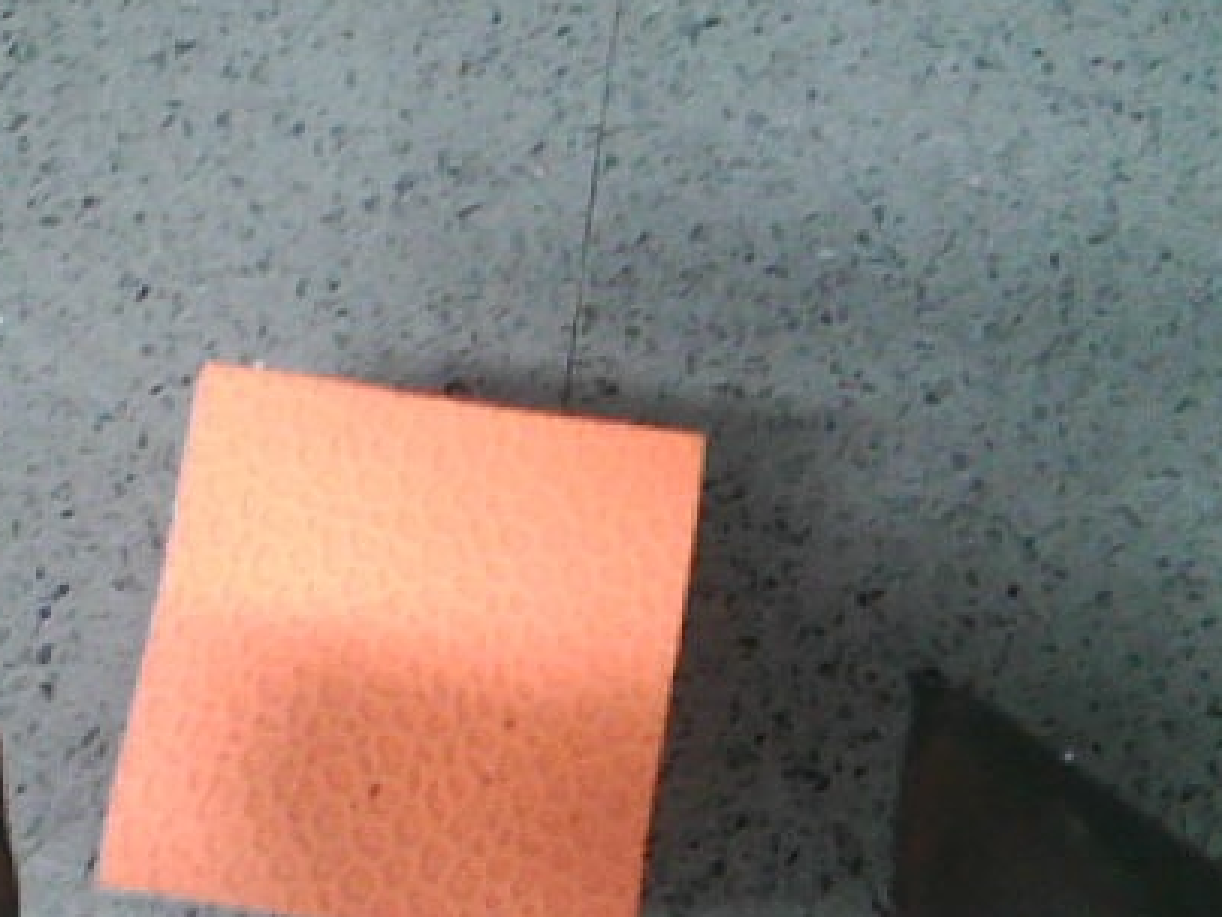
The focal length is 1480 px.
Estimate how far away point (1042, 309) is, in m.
0.237
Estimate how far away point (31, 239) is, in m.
0.248
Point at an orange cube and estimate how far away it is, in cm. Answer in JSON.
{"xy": [408, 686], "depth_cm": 16.8}
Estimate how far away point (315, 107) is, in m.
0.251
